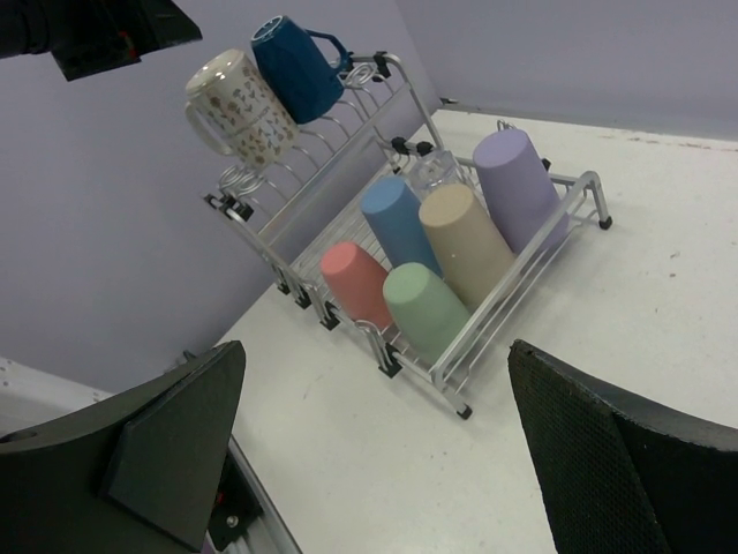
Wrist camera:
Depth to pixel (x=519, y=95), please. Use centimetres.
80.0 centimetres
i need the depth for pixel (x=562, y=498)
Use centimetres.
10.7 centimetres
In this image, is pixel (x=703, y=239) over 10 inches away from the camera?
yep
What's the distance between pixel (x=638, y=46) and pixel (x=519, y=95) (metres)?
0.235 metres
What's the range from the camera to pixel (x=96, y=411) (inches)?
3.5 inches
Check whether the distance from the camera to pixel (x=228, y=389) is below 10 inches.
yep
